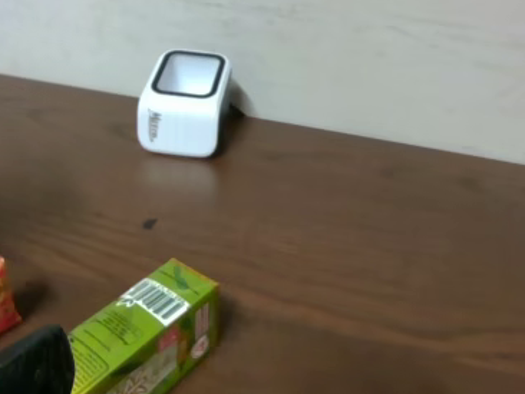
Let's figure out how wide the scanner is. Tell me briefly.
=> The scanner is approximately 8.9 cm in width.
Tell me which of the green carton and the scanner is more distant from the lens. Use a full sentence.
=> Seen from the camera, of the green carton and the scanner the further one is the scanner.
